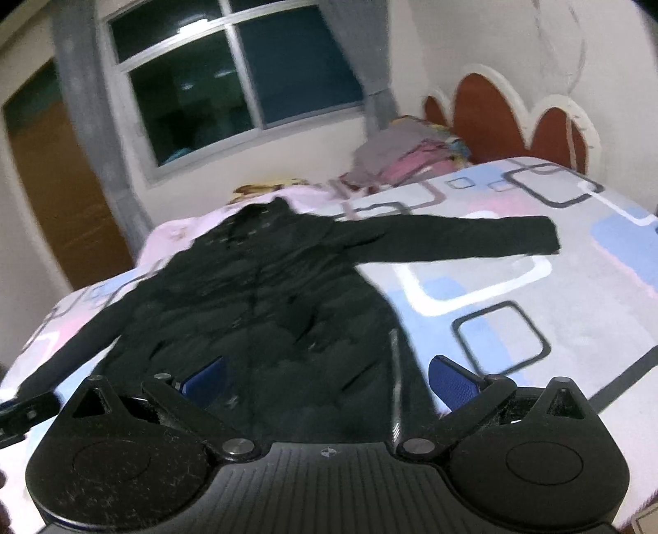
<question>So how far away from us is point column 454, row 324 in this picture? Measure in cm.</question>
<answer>It's roughly 37.2 centimeters from the lens.</answer>
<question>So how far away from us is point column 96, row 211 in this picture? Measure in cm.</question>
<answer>I'd say 171.0 centimeters.</answer>
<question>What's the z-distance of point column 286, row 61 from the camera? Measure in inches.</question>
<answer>Roughly 62.4 inches from the viewpoint.</answer>
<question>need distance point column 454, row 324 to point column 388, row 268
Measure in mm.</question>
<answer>Approximately 170 millimeters.</answer>
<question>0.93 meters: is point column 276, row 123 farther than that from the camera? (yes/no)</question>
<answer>Yes.</answer>
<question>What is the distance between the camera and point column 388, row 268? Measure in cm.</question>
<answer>Around 50.9 centimeters.</answer>
